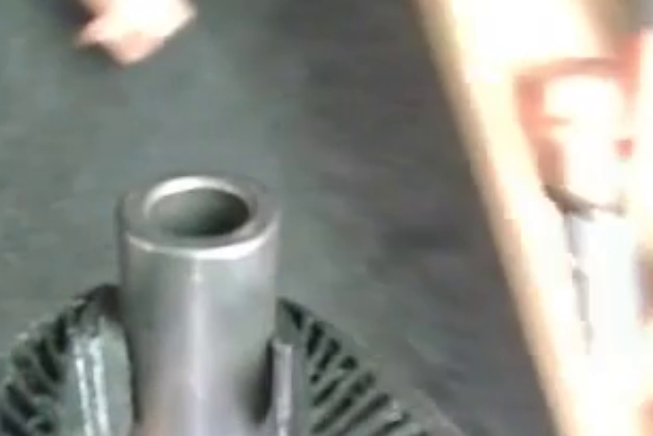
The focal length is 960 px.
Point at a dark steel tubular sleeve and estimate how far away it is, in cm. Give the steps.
Position in the image: (194, 315)
Opposite edges: (124, 330), (273, 330)
Size in the image = 273 - 124 = 149 px
Actual size ≈ 1.9 cm
Distance from the camera = focal length * actual size / size in the image = 960 * 1.9 / 149 = 12.2 cm
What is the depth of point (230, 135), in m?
0.18
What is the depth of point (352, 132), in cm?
18.2
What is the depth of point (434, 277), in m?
0.19
